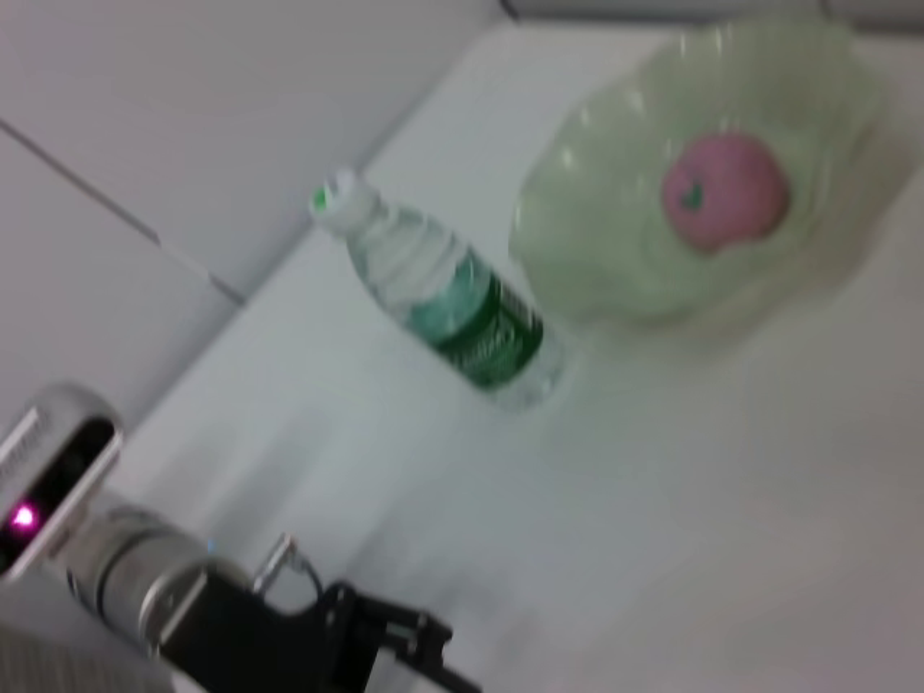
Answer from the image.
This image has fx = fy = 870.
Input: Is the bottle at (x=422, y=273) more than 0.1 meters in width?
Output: no
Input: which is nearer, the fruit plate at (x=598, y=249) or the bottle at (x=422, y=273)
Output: the bottle
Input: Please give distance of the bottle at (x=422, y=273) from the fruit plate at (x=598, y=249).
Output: 0.143 meters
